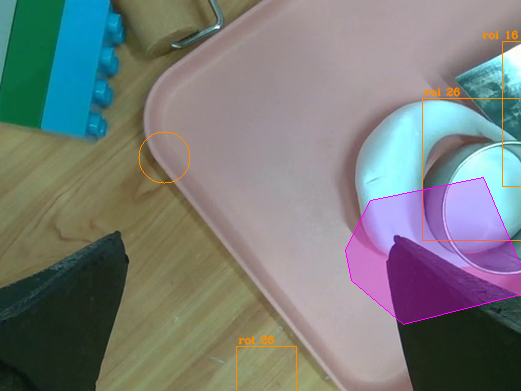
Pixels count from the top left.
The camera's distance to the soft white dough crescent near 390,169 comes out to 9.5in.
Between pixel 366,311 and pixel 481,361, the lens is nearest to pixel 481,361.
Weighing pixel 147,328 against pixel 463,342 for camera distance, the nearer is pixel 463,342.
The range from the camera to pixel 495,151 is 10.2in.
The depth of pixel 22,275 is 9.0in.
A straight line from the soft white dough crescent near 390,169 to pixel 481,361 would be 6.3in long.
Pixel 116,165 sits 9.3in from the camera.
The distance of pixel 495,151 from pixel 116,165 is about 8.3in.
